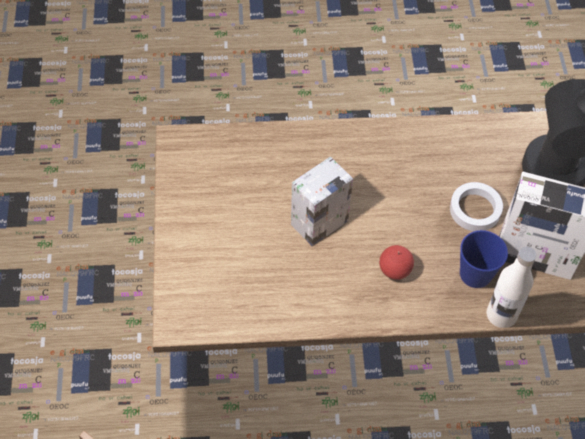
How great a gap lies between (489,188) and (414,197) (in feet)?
0.508

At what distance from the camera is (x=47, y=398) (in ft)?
8.407

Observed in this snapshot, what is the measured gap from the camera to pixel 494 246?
1.958 meters

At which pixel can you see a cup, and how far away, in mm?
(481, 257), 1999 mm

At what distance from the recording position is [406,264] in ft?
6.388

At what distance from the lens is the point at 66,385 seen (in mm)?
2581

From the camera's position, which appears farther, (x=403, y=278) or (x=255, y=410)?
(x=255, y=410)

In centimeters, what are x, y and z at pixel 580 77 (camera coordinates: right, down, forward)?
(89.6, -44.2, 314.8)

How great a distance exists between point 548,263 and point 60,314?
1.334 m

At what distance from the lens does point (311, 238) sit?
200.3 centimetres

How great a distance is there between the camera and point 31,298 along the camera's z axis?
271.0 cm

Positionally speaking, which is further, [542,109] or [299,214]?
[542,109]

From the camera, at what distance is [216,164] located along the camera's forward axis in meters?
2.129

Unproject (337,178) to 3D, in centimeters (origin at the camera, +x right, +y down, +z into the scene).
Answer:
(8.6, -7.9, 192.9)

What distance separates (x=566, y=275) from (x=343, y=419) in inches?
31.33

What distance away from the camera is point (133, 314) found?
2690 millimetres

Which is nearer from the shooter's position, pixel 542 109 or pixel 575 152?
pixel 575 152

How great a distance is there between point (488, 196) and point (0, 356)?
1.338 m
